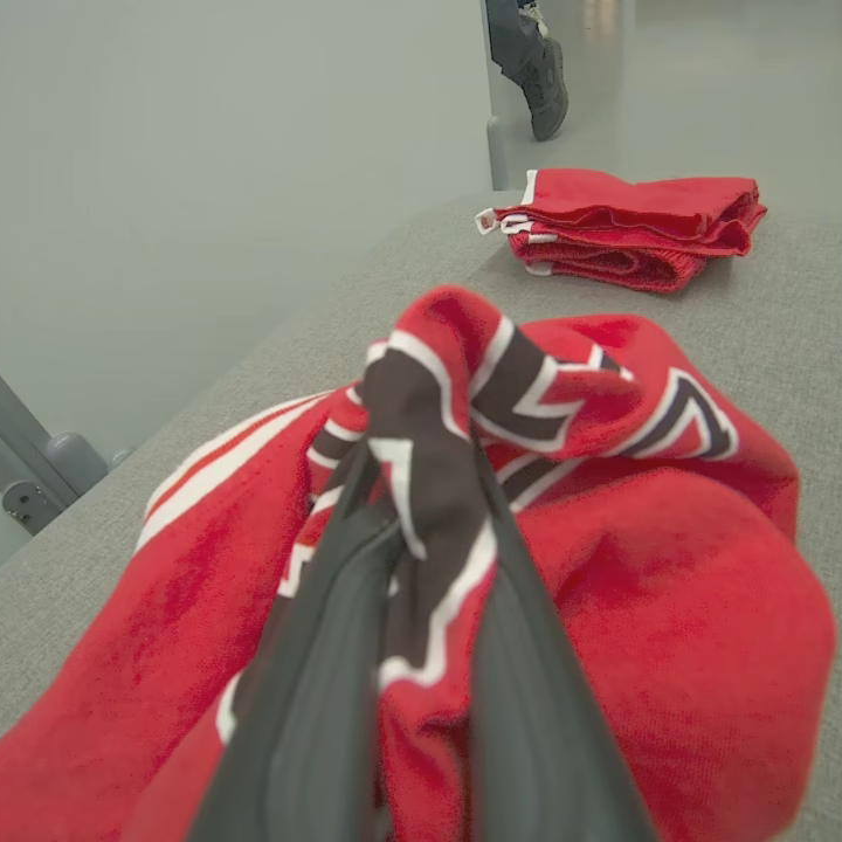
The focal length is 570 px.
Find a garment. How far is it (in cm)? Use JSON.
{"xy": [604, 229], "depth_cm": 35.6}
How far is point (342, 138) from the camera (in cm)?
82.1
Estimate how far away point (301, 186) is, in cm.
78.4
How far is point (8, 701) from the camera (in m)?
0.239
